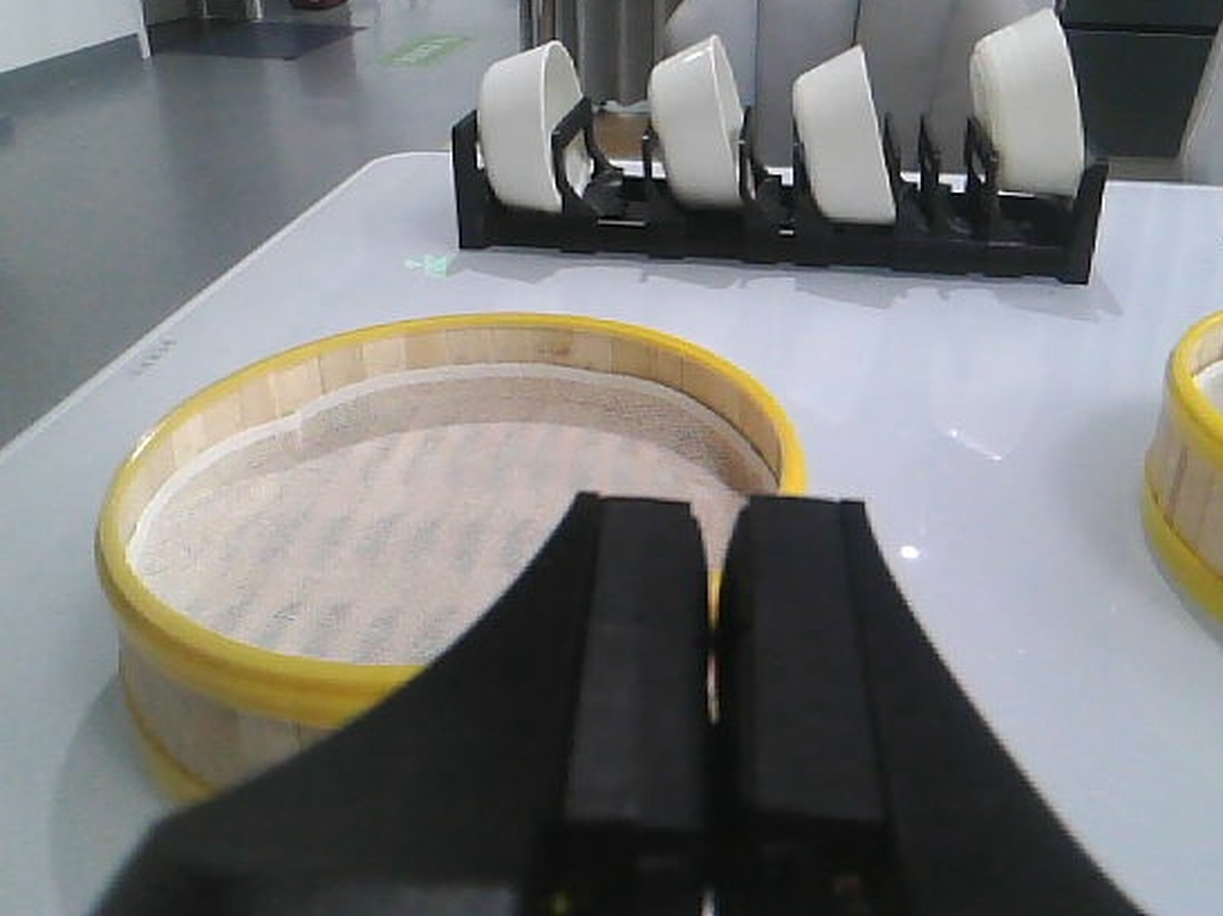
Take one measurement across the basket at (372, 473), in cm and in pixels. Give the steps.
Actual span ≈ 22.1 cm
Edges: (119, 632), (711, 354)
Span in pixels = √((711 − 119)² + (632 − 354)²) = 654 px
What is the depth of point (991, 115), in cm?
67.3
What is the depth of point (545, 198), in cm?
69.3
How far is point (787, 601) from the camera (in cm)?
9.5
